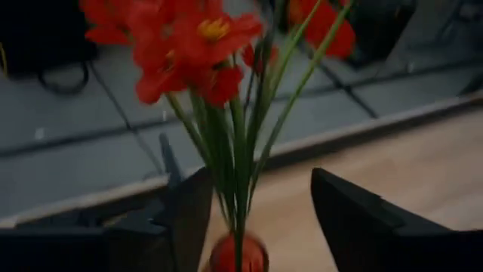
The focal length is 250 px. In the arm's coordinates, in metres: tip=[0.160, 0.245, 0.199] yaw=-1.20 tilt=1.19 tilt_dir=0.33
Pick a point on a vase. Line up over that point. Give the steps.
Vase: pixel (255, 256)
Going straight down, the gripper lands at: (244, 261)
Error right in the picture ≈ 0.008 m
Error up in the picture ≈ 0.004 m
Picture right, in the arm's axes = (cos(yaw), sin(yaw)) = (cos(-1.20), sin(-1.20)) = (0.362, -0.932)
Picture up, in the arm's axes = (-sin(yaw), cos(yaw)) = (0.932, 0.362)
Move = error right × picture right + error up × picture up = 0.008 × (0.362, -0.932) + 0.004 × (0.932, 0.362) = (0.007, -0.006) m
New position = tip + move = (0.160, 0.245) + (0.007, -0.006) = (0.167, 0.239) m
Length of the move = √(0.007² + (-0.006)²) = 0.009 m
Lined up before moving (within 0.02 m)? 0.009 < 0.02, so yes
